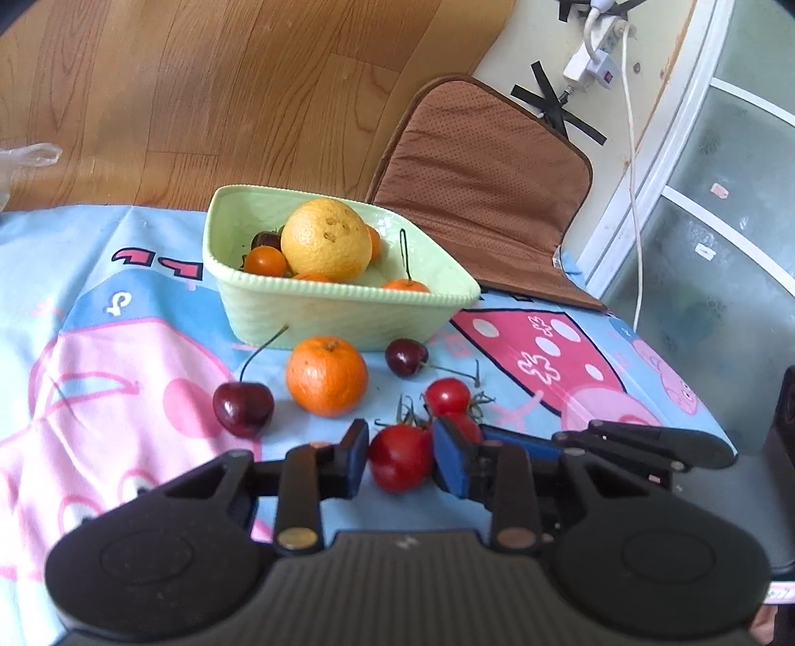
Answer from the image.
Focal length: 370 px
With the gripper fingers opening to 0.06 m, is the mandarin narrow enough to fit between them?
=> Yes
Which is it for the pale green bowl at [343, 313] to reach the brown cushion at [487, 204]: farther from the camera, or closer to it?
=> Farther
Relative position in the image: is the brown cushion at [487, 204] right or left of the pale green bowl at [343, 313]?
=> Right
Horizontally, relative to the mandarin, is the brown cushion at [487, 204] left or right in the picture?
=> Right
